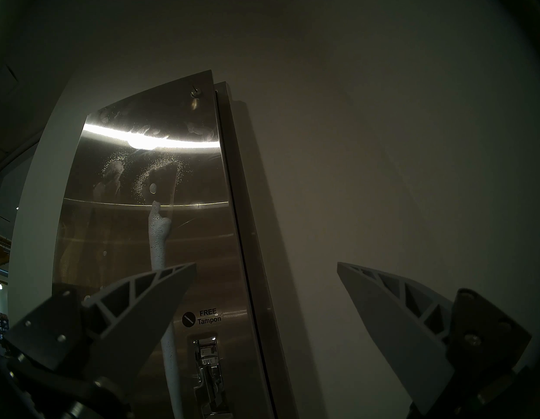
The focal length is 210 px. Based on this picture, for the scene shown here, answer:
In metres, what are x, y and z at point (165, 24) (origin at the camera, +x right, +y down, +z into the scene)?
(-0.417, -0.740, 0.699)

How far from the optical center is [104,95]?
0.525 meters

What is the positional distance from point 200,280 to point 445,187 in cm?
39.6

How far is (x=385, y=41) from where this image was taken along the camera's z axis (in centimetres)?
33.1

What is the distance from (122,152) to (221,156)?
0.186m

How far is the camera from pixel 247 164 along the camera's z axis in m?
0.366

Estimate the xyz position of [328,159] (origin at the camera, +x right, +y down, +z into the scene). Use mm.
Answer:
(101, -85, 358)

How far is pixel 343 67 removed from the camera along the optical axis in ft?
1.461

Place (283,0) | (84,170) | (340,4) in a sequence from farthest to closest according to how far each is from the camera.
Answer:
1. (283,0)
2. (340,4)
3. (84,170)

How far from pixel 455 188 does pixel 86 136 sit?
68.4 centimetres

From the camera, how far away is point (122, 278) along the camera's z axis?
245 millimetres

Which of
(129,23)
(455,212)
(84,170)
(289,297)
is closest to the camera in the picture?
(289,297)

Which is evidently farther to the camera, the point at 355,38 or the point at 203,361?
the point at 355,38

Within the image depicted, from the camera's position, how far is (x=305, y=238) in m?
0.305

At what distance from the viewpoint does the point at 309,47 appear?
506mm

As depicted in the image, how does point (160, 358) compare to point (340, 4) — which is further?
point (340, 4)

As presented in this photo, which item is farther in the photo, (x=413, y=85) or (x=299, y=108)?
(x=299, y=108)

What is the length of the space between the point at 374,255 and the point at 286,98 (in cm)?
34.8

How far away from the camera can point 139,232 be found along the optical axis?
0.883 ft

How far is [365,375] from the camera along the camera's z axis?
0.740 feet

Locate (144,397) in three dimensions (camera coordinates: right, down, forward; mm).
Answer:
(-139, 210, 187)

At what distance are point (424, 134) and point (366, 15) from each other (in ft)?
0.888

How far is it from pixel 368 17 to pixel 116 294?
1.831 ft
